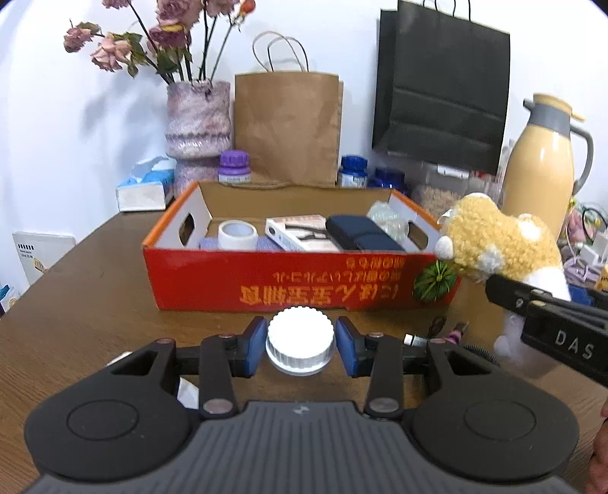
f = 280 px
closer one (the tape roll at <238, 235>, the red cardboard box at <265, 279>): the red cardboard box
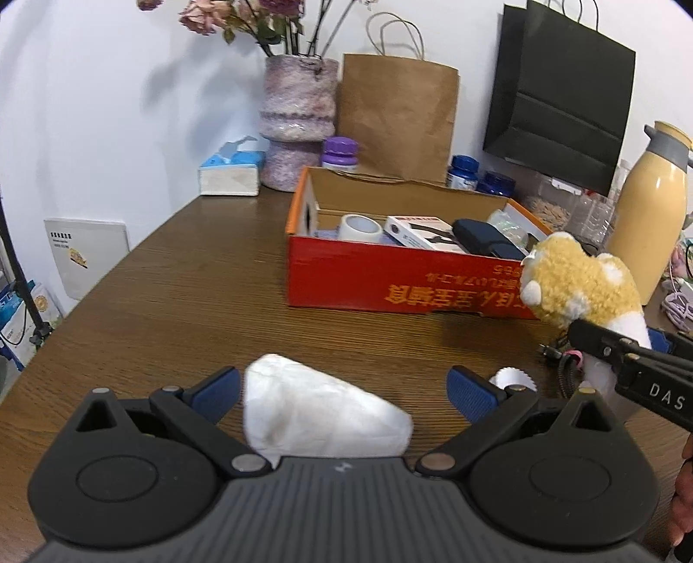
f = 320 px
closer one (the crumpled white cloth at <316, 416>, pixel <119, 337>): the crumpled white cloth at <316, 416>
